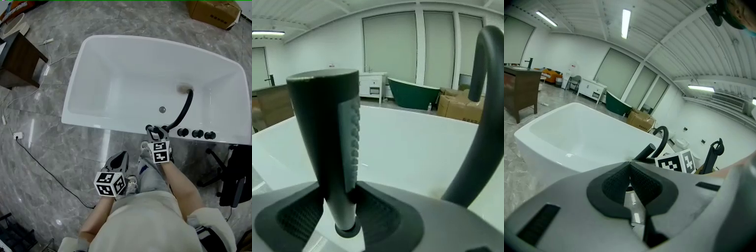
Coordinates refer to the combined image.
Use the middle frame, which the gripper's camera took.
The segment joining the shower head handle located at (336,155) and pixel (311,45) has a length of 17 feet.
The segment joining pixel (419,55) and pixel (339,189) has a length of 12 feet.
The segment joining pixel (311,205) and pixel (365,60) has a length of 13 feet.
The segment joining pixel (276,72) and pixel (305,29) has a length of 8 feet.
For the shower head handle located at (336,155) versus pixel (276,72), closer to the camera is the shower head handle located at (336,155).
